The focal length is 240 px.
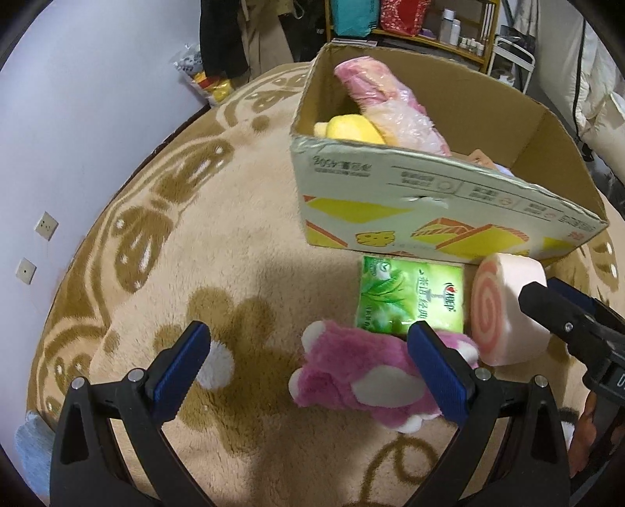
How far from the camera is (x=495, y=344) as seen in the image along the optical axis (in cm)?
11.3

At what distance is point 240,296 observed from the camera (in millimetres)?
181

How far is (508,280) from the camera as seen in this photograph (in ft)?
0.393

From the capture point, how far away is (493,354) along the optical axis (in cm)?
11.3

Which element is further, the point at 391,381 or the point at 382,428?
the point at 382,428

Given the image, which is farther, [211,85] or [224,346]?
[211,85]

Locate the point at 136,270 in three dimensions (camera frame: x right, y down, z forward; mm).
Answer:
(-182, 16, 208)

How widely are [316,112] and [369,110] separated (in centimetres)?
4.0

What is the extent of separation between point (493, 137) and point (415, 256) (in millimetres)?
180

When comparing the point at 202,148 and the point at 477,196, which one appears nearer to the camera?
the point at 477,196

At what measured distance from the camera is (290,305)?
17.5 cm

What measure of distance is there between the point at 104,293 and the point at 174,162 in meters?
0.194

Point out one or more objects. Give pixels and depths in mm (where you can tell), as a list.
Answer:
- green tissue pack (410, 300): 144 mm
- lilac wall (77, 97)
- yellow plush (351, 131): 133 mm
- cardboard box (430, 203): 114 mm
- pink swirl-roll cushion (504, 312): 114 mm
- pink plush toy (364, 378): 111 mm

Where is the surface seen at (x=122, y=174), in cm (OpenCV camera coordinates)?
(-83.0, -35.9, 79.2)

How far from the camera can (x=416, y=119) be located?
140mm

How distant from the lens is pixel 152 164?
0.954 ft

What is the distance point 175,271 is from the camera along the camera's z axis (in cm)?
19.3

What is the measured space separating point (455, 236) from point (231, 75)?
1.091m
